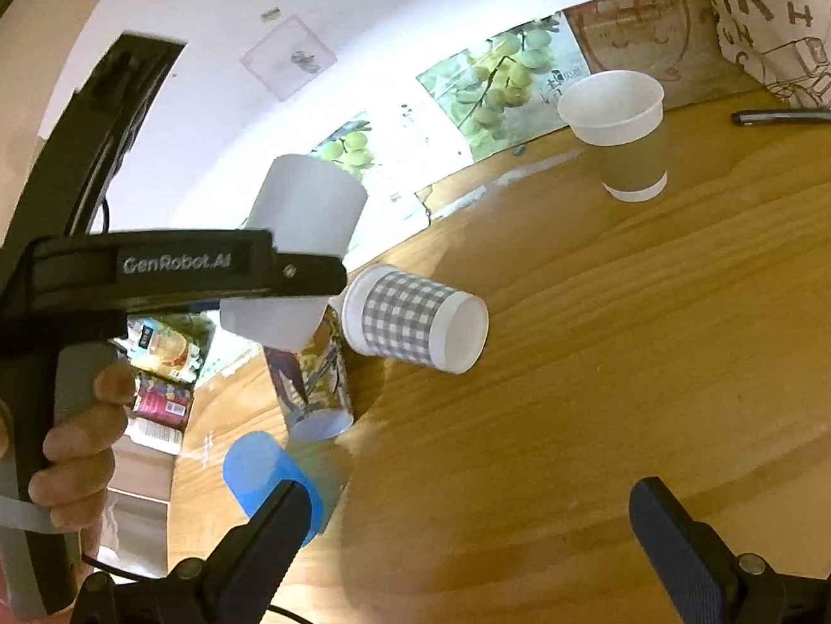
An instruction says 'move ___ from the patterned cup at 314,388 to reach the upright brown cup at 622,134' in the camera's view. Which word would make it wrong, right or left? Left.
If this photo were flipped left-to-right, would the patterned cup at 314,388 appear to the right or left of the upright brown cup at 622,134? Right.
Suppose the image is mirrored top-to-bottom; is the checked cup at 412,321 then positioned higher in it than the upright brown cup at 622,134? Yes.
